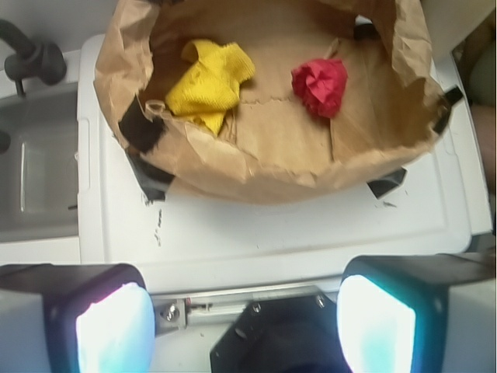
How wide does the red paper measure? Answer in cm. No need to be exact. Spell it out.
five centimetres
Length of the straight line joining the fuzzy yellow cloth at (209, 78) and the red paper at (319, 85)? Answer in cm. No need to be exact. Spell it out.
ten centimetres
